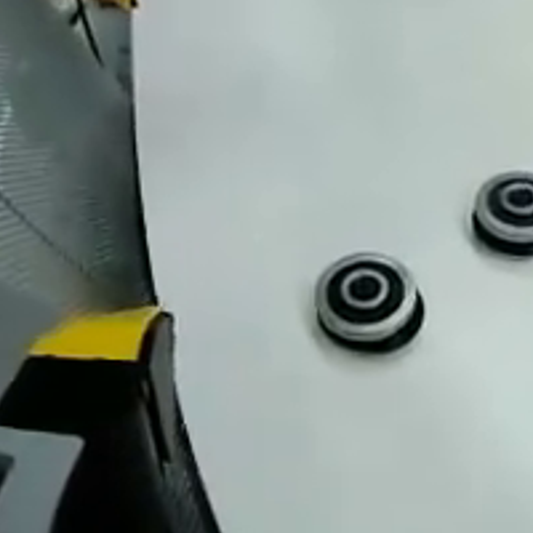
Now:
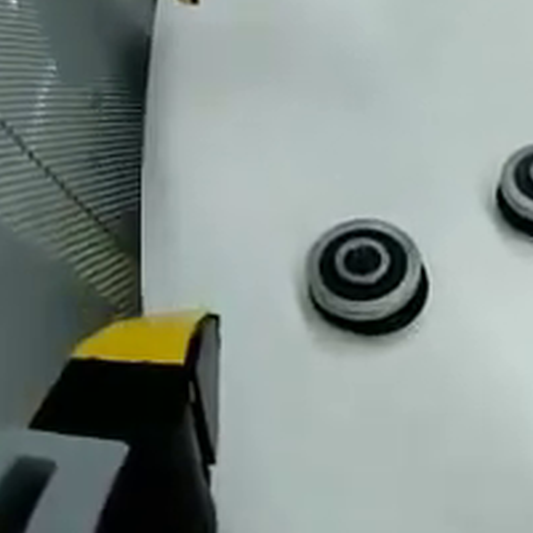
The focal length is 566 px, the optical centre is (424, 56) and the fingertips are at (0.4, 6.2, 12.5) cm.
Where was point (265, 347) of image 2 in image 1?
[278, 371]
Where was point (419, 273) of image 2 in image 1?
[415, 296]
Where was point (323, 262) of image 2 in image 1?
[330, 292]
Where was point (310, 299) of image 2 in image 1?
[319, 325]
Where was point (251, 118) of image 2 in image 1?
[232, 166]
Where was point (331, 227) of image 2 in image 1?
[334, 262]
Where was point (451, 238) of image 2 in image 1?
[435, 262]
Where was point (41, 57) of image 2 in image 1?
[22, 117]
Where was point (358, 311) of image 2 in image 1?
[364, 333]
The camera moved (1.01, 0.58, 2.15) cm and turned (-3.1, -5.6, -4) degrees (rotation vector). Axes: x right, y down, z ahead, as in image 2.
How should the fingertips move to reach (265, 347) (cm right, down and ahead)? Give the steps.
In image 1: (278, 371)
Lens distortion: too large to triangulate
Depth ≈ 17.7 cm
Right of the camera ≈ -5.7 cm
Down from the camera ≈ 10.4 cm
From the fingertips = (right, down, depth) − fingertips = (-5.7, 10.4, 17.7) − (0.4, 6.2, 12.5) = (-6.1, 4.2, 5.2) cm
Would closing now pinch that exact spot? no
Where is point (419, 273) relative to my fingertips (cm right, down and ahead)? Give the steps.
In image 1: (415, 296)
Lens distortion: too large to triangulate
Depth ≈ 19.0 cm
Right of the camera ≈ -0.2 cm
Down from the camera ≈ 7.7 cm
From the fingertips = (right, down, depth) − fingertips = (-0.2, 7.7, 19.0) − (0.4, 6.2, 12.5) = (-0.6, 1.5, 6.5) cm
Would closing now pinch that exact spot? no
